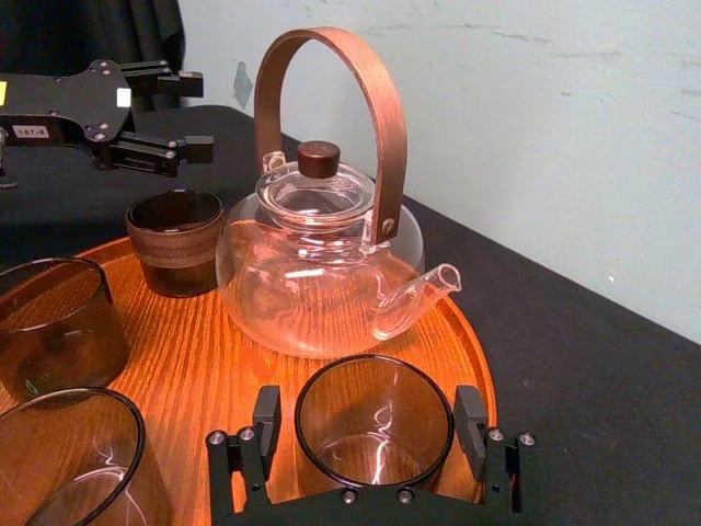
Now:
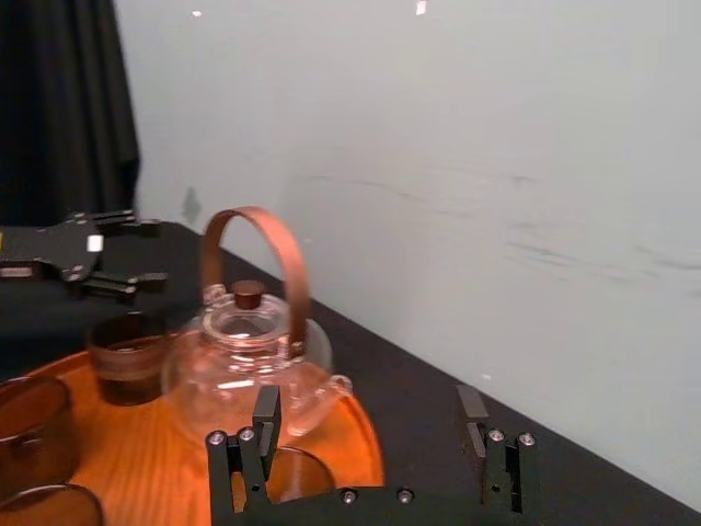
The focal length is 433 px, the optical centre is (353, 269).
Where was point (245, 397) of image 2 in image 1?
[318, 290]
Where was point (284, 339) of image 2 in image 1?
[368, 215]
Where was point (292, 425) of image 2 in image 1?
[377, 328]
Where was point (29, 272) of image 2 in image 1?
[46, 132]
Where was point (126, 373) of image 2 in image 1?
[174, 259]
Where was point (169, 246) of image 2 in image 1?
[220, 129]
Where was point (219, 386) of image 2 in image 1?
[285, 275]
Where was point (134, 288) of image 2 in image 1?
[174, 154]
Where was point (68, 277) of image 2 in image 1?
[93, 137]
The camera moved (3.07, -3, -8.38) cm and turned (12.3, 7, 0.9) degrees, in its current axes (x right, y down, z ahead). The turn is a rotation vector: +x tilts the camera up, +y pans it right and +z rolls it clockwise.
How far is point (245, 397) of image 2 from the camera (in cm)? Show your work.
In image 1: (318, 290)
Lens distortion: small
With the camera's turn undone = (318, 290) rotated by (-12.3, -7, -0.9) degrees = (263, 388)
Shift in x = 263 − 245 = 18 px
Pixels from centre = 263 − 353 = -90 px
Depth = (focal length × move right − pixels from centre × move ahead) / shift = (433 × 3.07 − (-90) × (-8.38)) / 18 = (1329.31 − 754.2) / 18 = 575.11 / 18 = 32.0 cm
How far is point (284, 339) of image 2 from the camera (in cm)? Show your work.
In image 1: (368, 215)
Lens distortion: small
With the camera's turn undone = (368, 215) rotated by (-12.3, -7, -0.9) degrees = (315, 309)
Shift in x = 315 − 284 = 31 px
Pixels from centre = 315 − 353 = -38 px
Depth = (focal length × move right − pixels from centre × move ahead) / shift = (433 × 3.07 − (-38) × (-8.38)) / 31 = (1329.31 − 318.44) / 31 = 1010.87 / 31 = 32.6 cm
